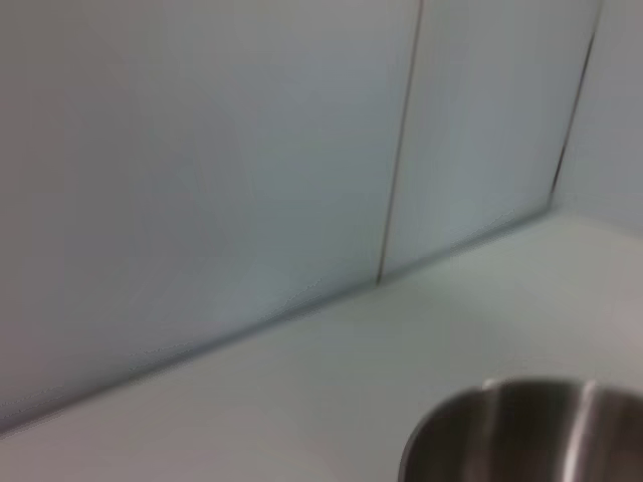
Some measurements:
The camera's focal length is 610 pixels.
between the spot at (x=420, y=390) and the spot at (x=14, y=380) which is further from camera the spot at (x=420, y=390)
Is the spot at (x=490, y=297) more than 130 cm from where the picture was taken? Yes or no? no
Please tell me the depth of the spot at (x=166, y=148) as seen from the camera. about 41.5 cm
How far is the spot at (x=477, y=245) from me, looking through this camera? about 75.1 cm
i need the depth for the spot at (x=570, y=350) about 54.4 cm
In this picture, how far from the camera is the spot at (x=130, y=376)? about 46.7 cm
